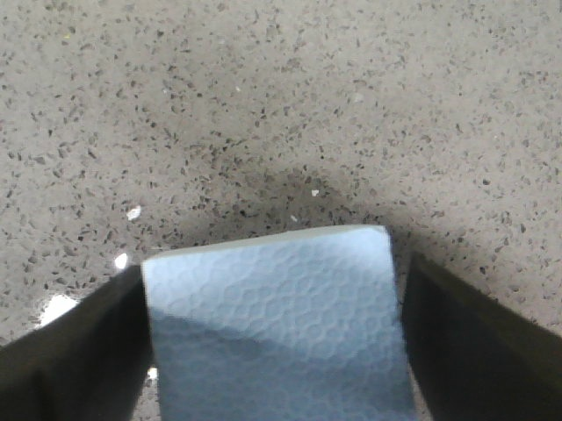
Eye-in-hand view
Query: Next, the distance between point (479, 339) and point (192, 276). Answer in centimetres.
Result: ~6.0 cm
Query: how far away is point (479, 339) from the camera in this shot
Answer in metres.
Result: About 0.080 m.
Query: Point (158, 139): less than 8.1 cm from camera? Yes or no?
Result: no
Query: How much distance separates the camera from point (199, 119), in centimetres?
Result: It's about 16.3 cm away.
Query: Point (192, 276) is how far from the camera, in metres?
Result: 0.099 m.
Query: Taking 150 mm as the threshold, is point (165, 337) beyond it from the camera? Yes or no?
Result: no
